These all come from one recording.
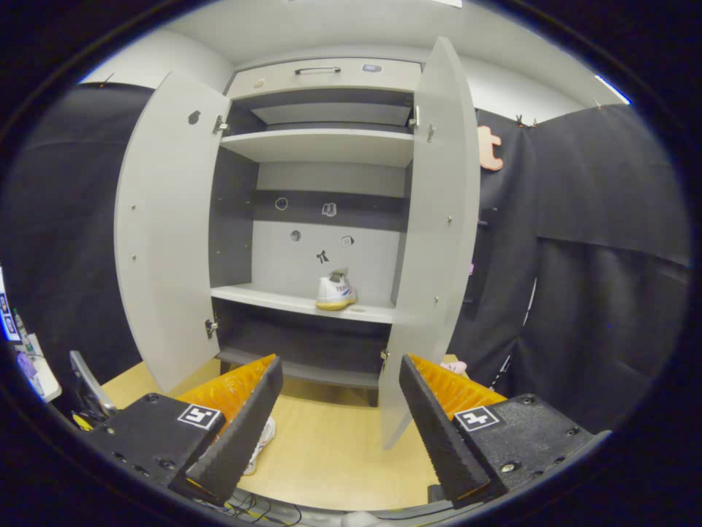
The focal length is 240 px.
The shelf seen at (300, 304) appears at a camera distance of 0.517 m.
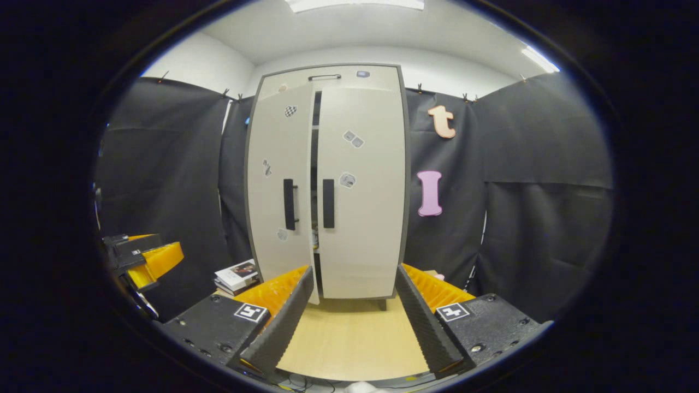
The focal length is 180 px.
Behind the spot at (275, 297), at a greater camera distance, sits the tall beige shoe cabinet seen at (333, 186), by 0.361 m.
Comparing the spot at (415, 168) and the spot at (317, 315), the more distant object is the spot at (415, 168).
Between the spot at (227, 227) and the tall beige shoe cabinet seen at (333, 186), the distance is 1.074 m.
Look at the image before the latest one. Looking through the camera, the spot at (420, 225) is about 0.353 m away.
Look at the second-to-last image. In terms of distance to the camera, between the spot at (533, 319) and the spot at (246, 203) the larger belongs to the spot at (533, 319).
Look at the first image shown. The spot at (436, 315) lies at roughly 0.232 m from the camera.
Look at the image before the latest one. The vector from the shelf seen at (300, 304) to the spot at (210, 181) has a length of 0.403 m.
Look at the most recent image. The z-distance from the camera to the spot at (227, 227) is 1.034 m.
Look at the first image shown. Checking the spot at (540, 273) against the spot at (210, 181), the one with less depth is the spot at (210, 181).
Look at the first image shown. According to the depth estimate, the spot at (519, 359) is 0.843 m from the camera.
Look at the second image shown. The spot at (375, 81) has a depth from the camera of 0.461 m.
